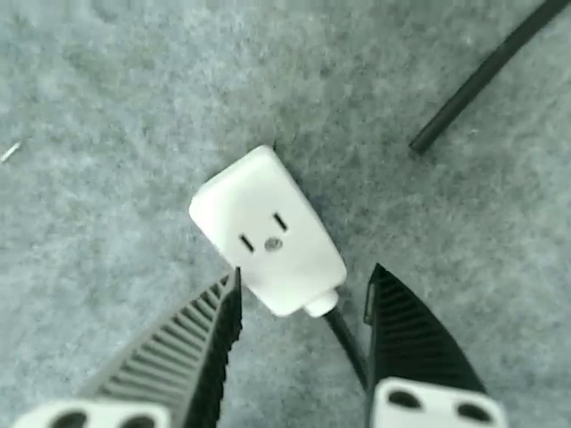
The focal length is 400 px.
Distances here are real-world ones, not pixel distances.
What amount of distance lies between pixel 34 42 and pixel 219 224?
7.7 cm

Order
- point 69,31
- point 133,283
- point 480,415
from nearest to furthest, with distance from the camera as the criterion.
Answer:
1. point 480,415
2. point 69,31
3. point 133,283

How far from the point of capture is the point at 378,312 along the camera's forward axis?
0.103 m

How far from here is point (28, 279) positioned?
0.460 feet

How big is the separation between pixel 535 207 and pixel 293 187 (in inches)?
3.58

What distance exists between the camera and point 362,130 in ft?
0.439

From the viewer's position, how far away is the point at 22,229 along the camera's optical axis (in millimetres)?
135

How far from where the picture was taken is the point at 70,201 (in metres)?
0.134

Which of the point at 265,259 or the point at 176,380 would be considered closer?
the point at 176,380

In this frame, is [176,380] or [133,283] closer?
[176,380]

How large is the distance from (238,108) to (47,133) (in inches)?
2.38

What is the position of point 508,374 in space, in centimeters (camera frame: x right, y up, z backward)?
(9.4, -6.6, -16.8)

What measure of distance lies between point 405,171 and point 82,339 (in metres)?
0.131

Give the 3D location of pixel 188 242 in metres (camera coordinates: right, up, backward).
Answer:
(-0.033, -0.010, -0.141)

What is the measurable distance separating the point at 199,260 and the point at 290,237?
3.6 cm

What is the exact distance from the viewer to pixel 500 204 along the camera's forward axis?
0.145 metres

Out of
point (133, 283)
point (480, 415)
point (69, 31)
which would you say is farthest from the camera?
point (133, 283)

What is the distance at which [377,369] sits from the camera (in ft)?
0.271

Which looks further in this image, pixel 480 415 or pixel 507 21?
pixel 507 21

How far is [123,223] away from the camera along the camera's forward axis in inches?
5.40

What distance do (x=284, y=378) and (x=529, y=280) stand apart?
0.336ft

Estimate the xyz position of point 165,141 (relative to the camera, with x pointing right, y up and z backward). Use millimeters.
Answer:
(-38, 24, -131)

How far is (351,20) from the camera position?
12.4cm
